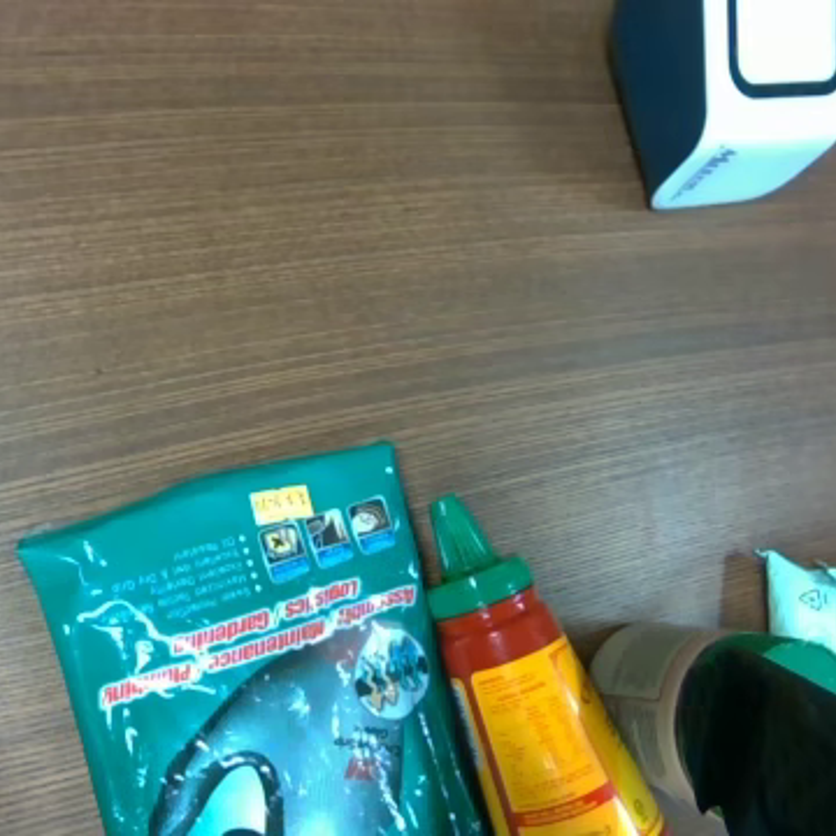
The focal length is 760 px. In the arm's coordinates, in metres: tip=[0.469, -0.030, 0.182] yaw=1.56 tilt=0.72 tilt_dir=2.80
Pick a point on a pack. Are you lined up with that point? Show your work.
Pack: at (233, 600)
Spot straight below the gripper: (206, 622)
Offset right in the picture ≈ 0.009 m
Offset up in the picture ≈ 0.007 m
Picture right, in the arm's axes = (cos(yaw), sin(yaw)) = (cos(1.56), sin(1.56)) = (0.011, 1.000)
Picture up, in the arm's axes = (-sin(yaw), cos(yaw)) = (-1.000, 0.011)
Move = offset right * picture right + offset up * picture up = 0.009 * (0.011, 1.000) + 0.007 * (-1.000, 0.011) = (-0.007, 0.009) m
Goal = tip + move = (0.469, -0.030) + (-0.007, 0.009) = (0.462, -0.021) m
Distance to move = sqrt((-0.007)^2 + 0.009^2) = 0.011 m
Lined up (within 0.02 m)? 0.011 < 0.02, so yes
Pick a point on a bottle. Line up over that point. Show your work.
Bottle: at (558, 769)
Spot straight below the gripper: (206, 622)
Offset right in the picture ≈ 0.118 m
Offset up in the picture ≈ -0.048 m
Picture right, in the arm's axes = (cos(yaw), sin(yaw)) = (cos(1.56), sin(1.56)) = (0.011, 1.000)
Picture up, in the arm's axes = (-sin(yaw), cos(yaw)) = (-1.000, 0.011)
Move = offset right * picture right + offset up * picture up = 0.118 * (0.011, 1.000) + (-0.048) * (-1.000, 0.011) = (0.049, 0.117) m
Goal = tip + move = (0.469, -0.030) + (0.049, 0.117) = (0.518, 0.087) m
Distance to move = sqrt(0.049^2 + 0.117^2) = 0.127 m
Lined up already (within 0.02 m)? 0.127 >= 0.02, so no
